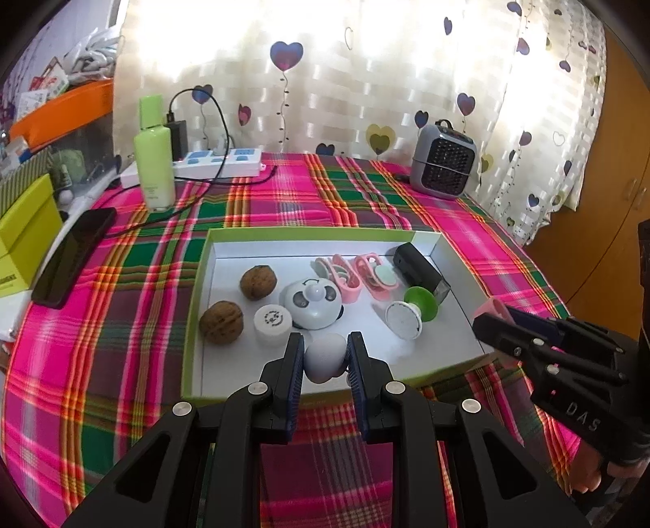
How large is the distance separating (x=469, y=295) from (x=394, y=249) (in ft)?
0.30

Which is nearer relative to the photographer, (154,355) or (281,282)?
(154,355)

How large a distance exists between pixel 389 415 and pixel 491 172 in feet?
2.56

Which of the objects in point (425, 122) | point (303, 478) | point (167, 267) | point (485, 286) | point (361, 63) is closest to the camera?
point (303, 478)

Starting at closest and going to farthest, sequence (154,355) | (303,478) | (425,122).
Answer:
(303,478)
(154,355)
(425,122)

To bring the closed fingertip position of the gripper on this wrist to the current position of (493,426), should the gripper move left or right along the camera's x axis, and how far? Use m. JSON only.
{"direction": "right", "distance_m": 0.051}

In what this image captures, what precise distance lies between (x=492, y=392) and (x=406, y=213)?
0.870 feet

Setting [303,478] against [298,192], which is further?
[298,192]

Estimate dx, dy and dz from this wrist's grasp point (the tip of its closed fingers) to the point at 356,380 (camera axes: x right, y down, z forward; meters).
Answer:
(0.012, 0.004, -0.044)

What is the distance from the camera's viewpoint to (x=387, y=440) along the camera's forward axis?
0.07 m

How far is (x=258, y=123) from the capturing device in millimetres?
423

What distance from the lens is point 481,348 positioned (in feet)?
0.64

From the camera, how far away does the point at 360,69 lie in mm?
386

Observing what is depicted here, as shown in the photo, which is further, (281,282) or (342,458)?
(281,282)

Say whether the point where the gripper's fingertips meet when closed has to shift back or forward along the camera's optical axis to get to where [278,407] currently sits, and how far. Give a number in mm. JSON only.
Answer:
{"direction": "back", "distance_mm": 59}

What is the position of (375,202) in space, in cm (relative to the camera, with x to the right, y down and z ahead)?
(7.4, -10.9, 35.0)

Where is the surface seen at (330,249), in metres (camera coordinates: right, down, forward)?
(0.006, -0.026, 0.241)

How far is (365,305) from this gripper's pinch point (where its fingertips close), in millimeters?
89

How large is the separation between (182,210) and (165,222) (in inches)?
1.12

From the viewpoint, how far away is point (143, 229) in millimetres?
241

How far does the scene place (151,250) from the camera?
219 mm

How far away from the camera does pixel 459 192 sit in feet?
1.31

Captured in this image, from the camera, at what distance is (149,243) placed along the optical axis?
0.744 ft

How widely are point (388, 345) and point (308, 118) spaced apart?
1.500ft

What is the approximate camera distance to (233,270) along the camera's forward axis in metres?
0.22

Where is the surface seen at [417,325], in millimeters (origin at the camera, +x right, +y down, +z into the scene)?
(68, 36, 173)

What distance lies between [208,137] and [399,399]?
573mm
